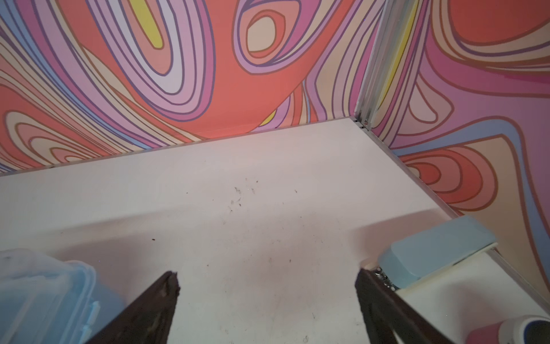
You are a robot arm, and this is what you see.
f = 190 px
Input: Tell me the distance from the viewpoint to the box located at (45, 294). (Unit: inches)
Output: roughly 6.2 in
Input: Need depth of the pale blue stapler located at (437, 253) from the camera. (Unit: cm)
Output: roughly 19.2 cm
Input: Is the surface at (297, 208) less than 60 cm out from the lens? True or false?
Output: true
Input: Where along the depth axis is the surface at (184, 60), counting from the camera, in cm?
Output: roughly 37.6 cm
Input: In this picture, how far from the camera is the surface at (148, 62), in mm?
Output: roughly 366 mm
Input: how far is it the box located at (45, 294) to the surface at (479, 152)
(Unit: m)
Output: roughly 0.538 m
